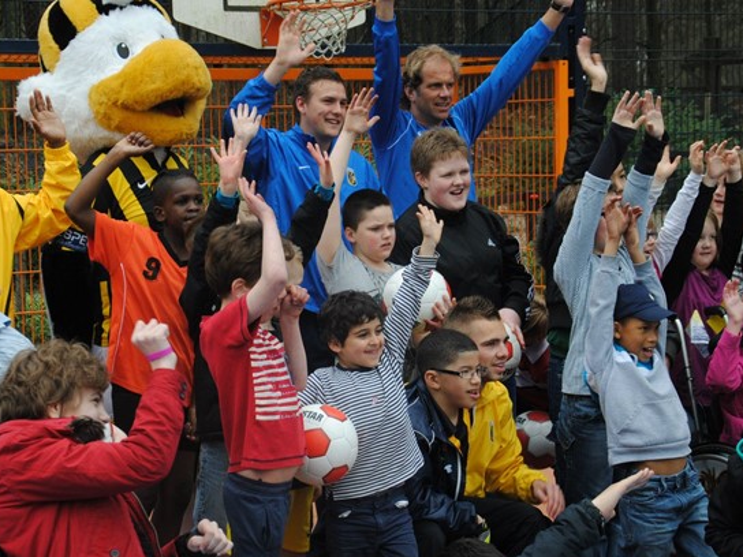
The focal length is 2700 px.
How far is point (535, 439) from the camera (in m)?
12.578
